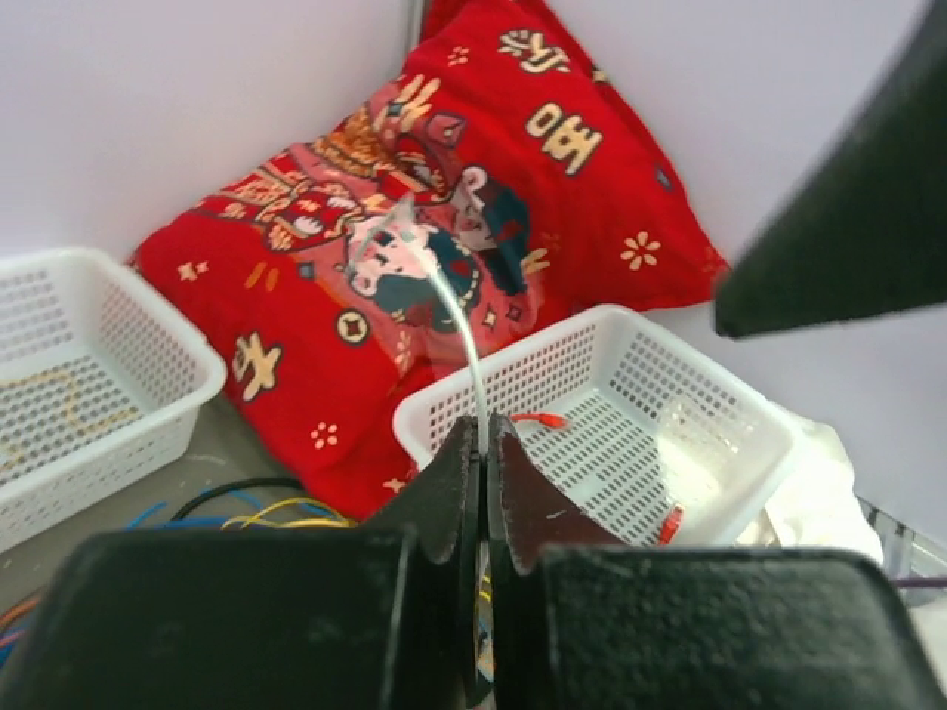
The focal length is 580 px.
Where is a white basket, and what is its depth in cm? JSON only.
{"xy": [666, 432], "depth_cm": 67.1}
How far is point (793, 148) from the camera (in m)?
0.58
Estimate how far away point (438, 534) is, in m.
0.07
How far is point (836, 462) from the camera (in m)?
0.61
